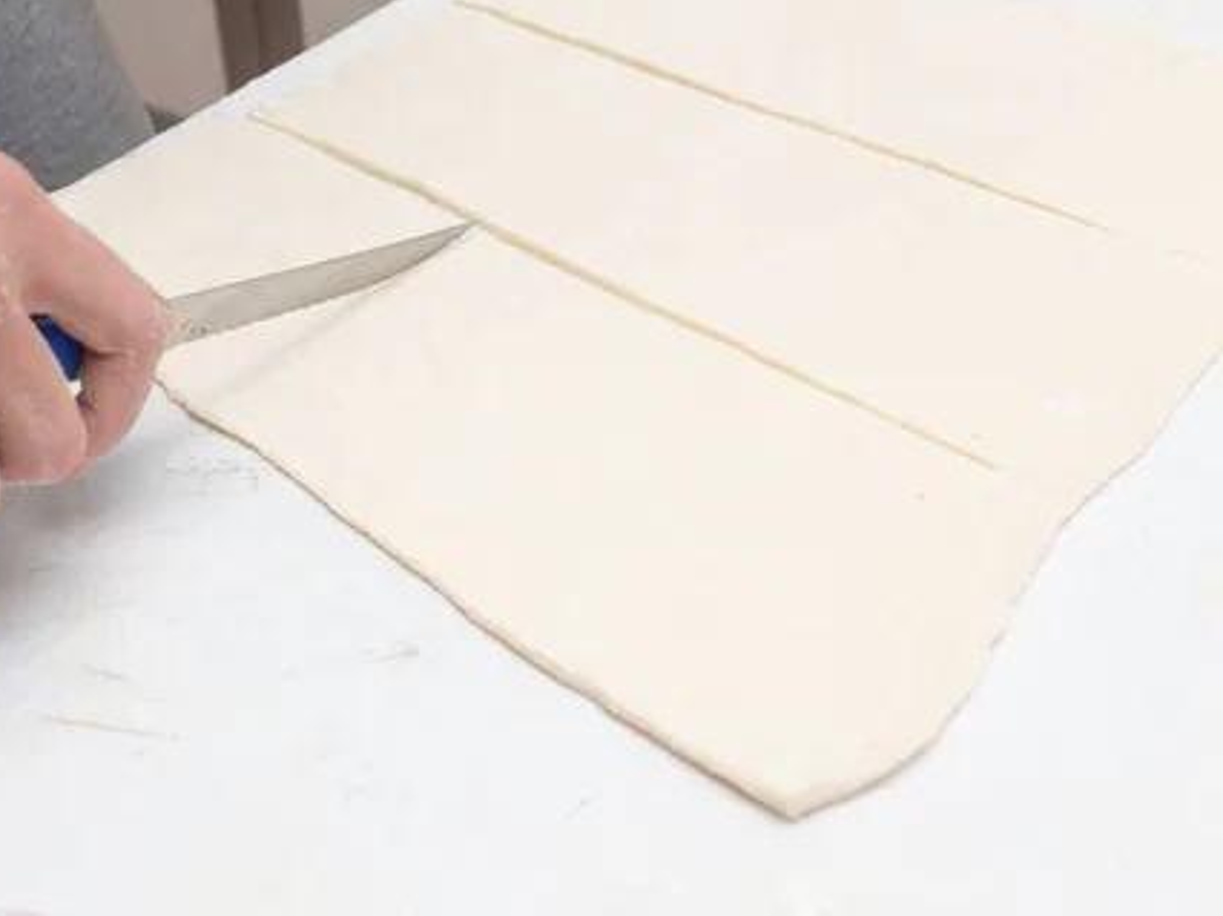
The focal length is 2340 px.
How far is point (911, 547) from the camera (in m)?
0.544
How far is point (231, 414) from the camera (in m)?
0.617
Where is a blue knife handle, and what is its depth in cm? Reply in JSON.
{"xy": [47, 331], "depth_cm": 53.7}
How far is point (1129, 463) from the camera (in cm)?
56.7
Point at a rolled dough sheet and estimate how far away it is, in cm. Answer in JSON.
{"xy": [595, 475], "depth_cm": 57.2}
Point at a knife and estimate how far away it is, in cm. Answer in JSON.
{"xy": [251, 300], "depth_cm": 61.1}
